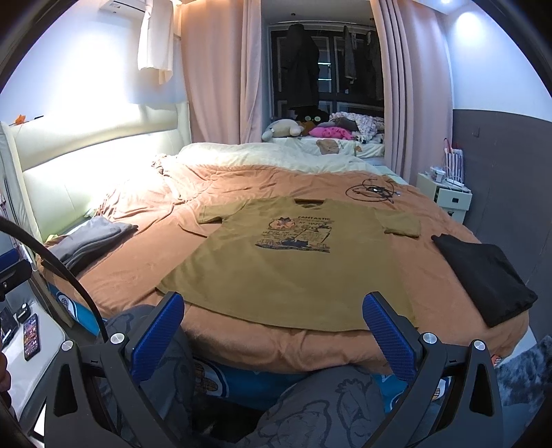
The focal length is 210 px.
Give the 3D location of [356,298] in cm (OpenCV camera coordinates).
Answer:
(13.8, 11.1, 32.5)

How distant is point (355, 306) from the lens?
0.311 m

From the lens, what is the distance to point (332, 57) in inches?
77.57

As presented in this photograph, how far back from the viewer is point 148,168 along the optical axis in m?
1.007

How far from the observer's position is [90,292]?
342 millimetres

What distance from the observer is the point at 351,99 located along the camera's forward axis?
215.1 centimetres

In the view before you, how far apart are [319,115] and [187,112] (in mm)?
1364

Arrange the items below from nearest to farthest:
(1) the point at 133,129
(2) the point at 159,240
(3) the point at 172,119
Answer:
(2) the point at 159,240 → (1) the point at 133,129 → (3) the point at 172,119

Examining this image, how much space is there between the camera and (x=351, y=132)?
181.0 centimetres

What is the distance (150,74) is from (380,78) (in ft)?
6.845

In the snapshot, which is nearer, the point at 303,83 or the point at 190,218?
the point at 190,218

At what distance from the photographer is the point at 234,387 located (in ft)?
1.276

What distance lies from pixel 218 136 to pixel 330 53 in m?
1.831

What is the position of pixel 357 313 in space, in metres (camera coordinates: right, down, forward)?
(0.131, 0.128, 0.300)

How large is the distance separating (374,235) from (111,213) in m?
0.990

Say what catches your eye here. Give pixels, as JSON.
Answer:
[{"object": "orange-brown blanket", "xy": [144, 247]}]

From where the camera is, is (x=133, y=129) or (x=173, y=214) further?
(x=133, y=129)

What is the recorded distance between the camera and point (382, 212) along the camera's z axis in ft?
2.054
